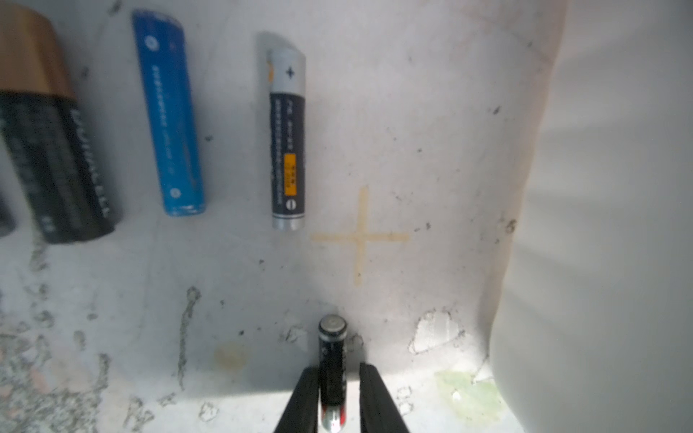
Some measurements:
Tell me the end-effector-frame translation to the dark blue battery at (x=160, y=39). Measure in inches. 1.6 to the left, 3.9 up, 0.1 forward
Am I to the right of the adjacent Duracell at (x=54, y=184), meaning I should slide left? yes
Please report the distance between the lens and the adjacent Duracell at (x=54, y=184). Measure in inches. 2.2
